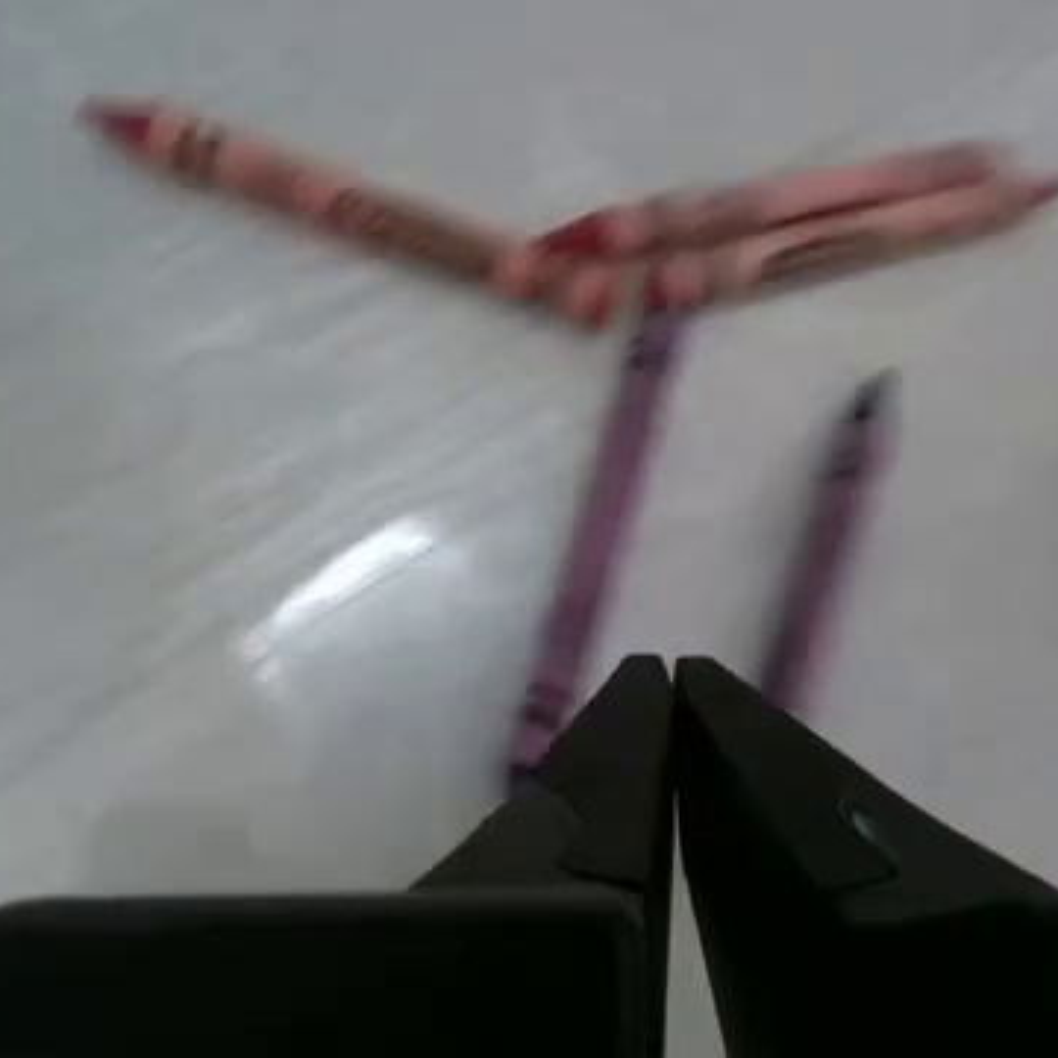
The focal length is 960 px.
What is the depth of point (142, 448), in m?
0.152
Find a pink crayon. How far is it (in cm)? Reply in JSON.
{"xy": [686, 218], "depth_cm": 17.4}
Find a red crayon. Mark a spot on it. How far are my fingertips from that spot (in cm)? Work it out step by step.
Where the fingertips would meet: pixel (670, 703), depth ≈ 11.0 cm
Red crayon: pixel (183, 145), depth ≈ 15.8 cm
Ahead = object depth - fingertip depth = 15.8 - 11.0 = 4.8 cm
Right of the fingertips ≈ -7.7 cm
Down from the fingertips ≈ -8.4 cm
Total distance = √(ahead² + right² + down²) = √(4.8² + (-7.7)² + (-8.4)²) = 12.4 cm
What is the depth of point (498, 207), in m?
0.171
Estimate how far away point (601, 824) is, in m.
0.068
